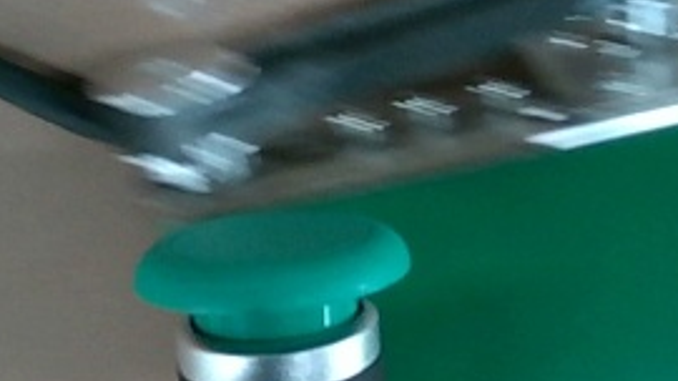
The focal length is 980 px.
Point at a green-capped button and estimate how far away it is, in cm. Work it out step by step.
Pixel: (272, 276)
Edges: (136, 276), (400, 276)
Size in the image = 400 - 136 = 264 px
Actual size: about 3.8 cm
Depth = focal length * actual size / size in the image = 980 * 3.8 / 264 = 14.1 cm
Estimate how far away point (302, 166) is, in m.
0.195
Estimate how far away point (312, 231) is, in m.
0.149
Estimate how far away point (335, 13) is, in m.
0.247
